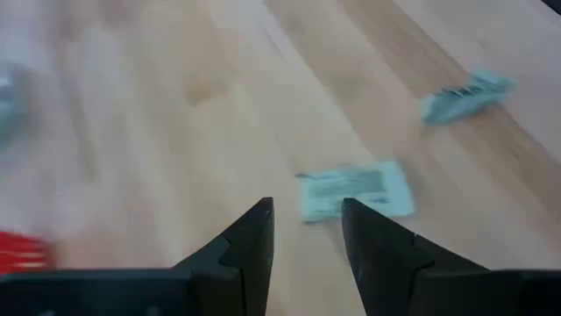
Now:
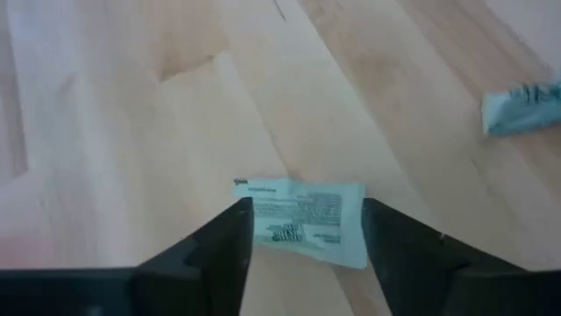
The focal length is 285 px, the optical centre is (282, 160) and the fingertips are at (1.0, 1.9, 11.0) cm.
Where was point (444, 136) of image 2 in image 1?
[398, 129]
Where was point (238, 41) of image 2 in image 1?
[245, 72]
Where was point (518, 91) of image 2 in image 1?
[441, 94]
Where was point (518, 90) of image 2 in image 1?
[441, 93]
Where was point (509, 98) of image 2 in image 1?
[435, 100]
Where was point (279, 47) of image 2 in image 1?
[275, 75]
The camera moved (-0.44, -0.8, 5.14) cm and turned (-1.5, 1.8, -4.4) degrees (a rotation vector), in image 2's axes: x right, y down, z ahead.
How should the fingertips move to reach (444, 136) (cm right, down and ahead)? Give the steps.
Match in image 1: (398, 129)
Lens distortion: small
With the camera's turn undone = (398, 129) rotated by (1.5, -1.8, 4.4) degrees = (390, 130)
Disparity in x = 390 - 444 = -54 px
Pixels from centre = 390 - 282 = 108 px
Depth = (focal length * move right - pixels from centre * move ahead) / disparity = (285 * (-0.44) - 108 * 5.14) / (-54) = (-125.4 - 555.12) / (-54) = -680.52 / (-54) = 12.6 cm
Right of the camera = (x - centre x) * depth / focal length = (444 - 282) * 12.6 / 285 = 7.2 cm
Down from the camera = (y - centre y) * depth / focal length = (136 - 160) * 12.6 / 285 = -1.1 cm
Offset = (right, down, depth) - fingertips = (7.2, -1.1, 12.6) - (1.0, 1.9, 11.0) = (6.2, -3.0, 1.6) cm
Is that point where the fingertips would close? no
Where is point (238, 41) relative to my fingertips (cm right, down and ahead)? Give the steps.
Match in image 1: (245, 72)
Lens distortion: small
With the camera's turn undone = (245, 72) rotated by (1.5, -1.8, 4.4) degrees = (243, 60)
Disparity in y = 60 - 41 = 19 px
Pixels from centre = 60 - 160 = -100 px
Depth = (focal length * move down - pixels from centre * move ahead) / disparity = (285 * (-0.8) - (-100) * 5.14) / 19 = (-228 - (-514)) / 19 = 286 / 19 = 15.1 cm
Right of the camera = (x - centre x) * depth / focal length = (238 - 282) * 15.1 / 285 = -2.3 cm
Down from the camera = (y - centre y) * depth / focal length = (41 - 160) * 15.1 / 285 = -6.3 cm
Offset = (right, down, depth) - fingertips = (-2.3, -6.3, 15.1) - (1.0, 1.9, 11.0) = (-3.3, -8.2, 4.1) cm
Is that point where the fingertips would close? no
